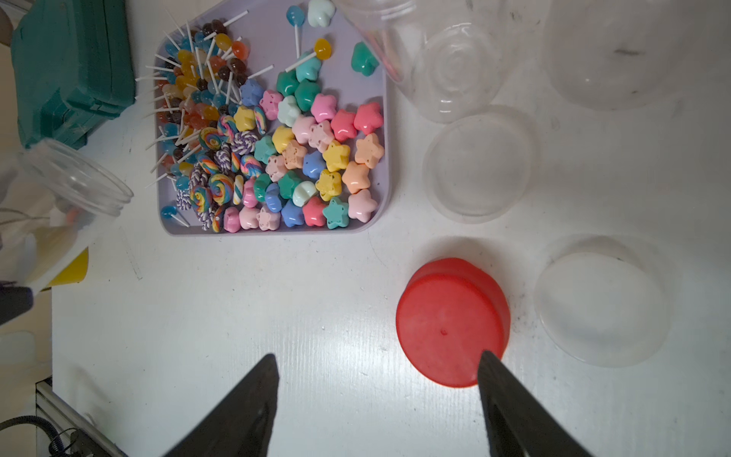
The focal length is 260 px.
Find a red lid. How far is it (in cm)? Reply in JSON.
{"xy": [453, 313], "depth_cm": 15.1}
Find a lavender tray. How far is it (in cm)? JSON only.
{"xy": [265, 31], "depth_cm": 25.1}
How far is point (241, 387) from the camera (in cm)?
7.6
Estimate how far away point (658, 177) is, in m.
0.135
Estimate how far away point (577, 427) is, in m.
0.151
